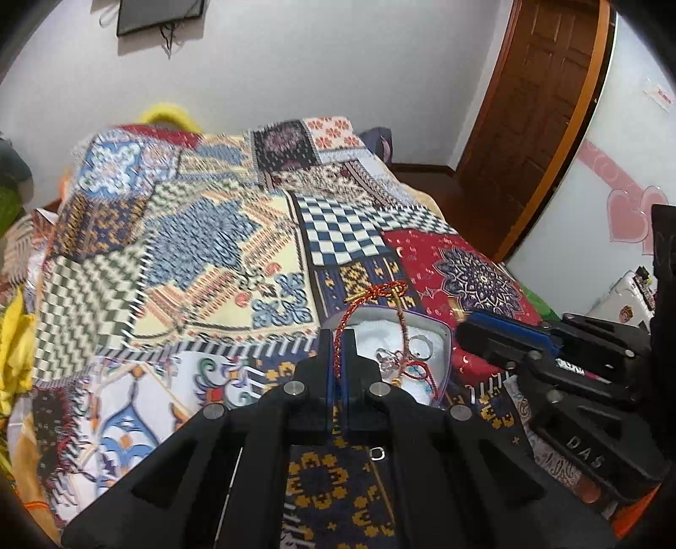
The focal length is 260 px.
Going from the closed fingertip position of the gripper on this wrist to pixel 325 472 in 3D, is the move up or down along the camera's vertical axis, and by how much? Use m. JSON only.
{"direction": "down", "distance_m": 0.096}

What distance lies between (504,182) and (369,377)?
1.952 m

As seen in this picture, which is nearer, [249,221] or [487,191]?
[249,221]

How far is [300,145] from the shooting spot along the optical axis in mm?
563

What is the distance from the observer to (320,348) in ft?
0.334

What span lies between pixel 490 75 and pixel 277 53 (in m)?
1.529

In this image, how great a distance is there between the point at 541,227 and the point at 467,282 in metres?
1.009

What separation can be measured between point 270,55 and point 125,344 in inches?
51.09

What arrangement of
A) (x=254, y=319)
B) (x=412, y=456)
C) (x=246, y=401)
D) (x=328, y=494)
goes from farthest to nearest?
(x=254, y=319), (x=246, y=401), (x=328, y=494), (x=412, y=456)

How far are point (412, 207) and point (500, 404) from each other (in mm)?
346

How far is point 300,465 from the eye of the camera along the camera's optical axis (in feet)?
0.437

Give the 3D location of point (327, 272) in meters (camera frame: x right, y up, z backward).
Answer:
(-0.011, 0.000, -0.253)

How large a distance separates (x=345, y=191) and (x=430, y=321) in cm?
35.2

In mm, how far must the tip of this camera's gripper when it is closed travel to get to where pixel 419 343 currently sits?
82

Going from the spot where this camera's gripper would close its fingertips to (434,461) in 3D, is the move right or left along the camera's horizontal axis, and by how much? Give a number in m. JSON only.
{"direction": "right", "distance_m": 0.023}

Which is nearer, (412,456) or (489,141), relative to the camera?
(412,456)

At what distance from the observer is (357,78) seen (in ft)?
3.698

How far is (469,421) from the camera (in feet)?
0.195

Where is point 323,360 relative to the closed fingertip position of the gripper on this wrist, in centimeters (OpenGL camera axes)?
(-0.6, 0.2, 3.7)

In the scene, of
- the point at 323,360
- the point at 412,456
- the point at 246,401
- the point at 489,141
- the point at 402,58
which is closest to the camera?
the point at 412,456

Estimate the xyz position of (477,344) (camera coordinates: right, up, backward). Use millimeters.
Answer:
(70, -37, -115)

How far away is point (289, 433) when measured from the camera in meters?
0.065

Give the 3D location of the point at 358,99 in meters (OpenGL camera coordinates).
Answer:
(0.108, 0.984, -1.237)

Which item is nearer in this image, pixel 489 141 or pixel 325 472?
pixel 325 472

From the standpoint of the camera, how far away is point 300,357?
19.3 cm

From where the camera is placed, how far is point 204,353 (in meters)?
0.163

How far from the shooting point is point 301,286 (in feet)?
0.773
